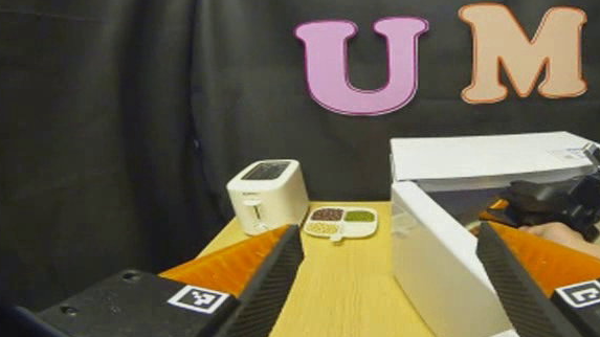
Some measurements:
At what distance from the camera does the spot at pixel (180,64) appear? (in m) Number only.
0.797
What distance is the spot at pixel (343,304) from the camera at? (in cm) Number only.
51.6
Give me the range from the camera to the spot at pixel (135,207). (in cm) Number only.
75.0
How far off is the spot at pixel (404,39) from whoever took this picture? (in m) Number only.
0.662
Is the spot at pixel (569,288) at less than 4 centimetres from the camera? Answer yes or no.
No
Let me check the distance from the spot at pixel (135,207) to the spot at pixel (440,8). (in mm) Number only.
893
